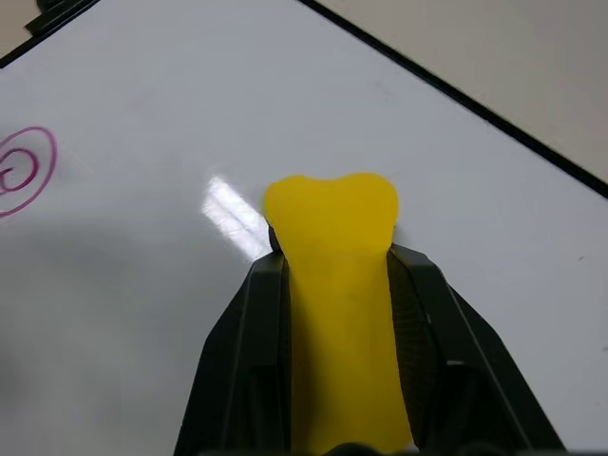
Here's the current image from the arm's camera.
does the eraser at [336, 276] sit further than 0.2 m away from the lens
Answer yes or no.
no

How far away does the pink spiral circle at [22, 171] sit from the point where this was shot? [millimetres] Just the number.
144

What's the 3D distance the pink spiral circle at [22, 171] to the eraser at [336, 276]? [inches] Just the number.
5.2

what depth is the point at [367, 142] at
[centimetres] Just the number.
13.3

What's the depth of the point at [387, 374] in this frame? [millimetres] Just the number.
84

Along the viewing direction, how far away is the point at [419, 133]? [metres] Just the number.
0.132

